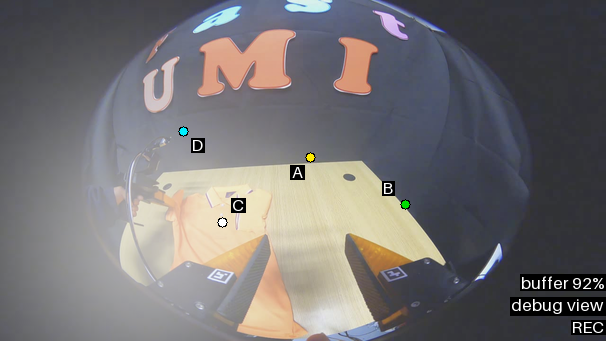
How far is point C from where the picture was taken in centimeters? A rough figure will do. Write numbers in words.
Thirty-seven centimetres.

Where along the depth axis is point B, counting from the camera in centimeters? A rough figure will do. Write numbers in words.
Seventy-six centimetres.

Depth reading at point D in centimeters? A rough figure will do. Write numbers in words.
Forty-eight centimetres.

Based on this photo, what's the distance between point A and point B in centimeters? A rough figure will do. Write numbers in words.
Sixty-five centimetres.

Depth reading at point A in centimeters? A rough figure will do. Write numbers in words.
Sixty-seven centimetres.

